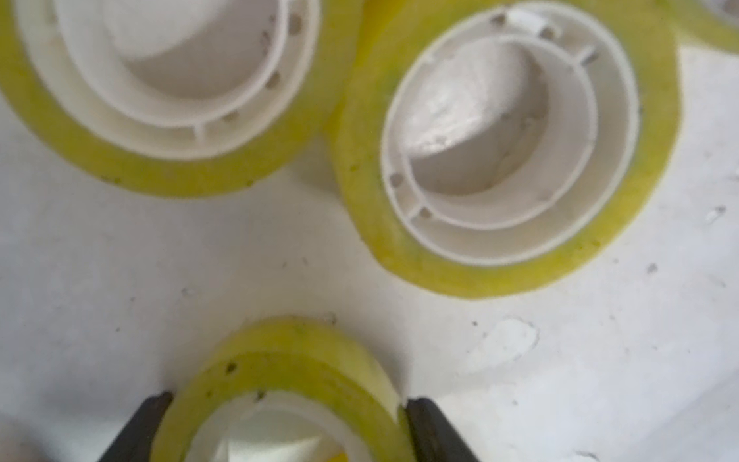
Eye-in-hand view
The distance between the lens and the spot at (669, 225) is 101 millimeters.
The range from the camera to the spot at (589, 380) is 118 millimeters.
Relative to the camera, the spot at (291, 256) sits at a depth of 87 millimeters.
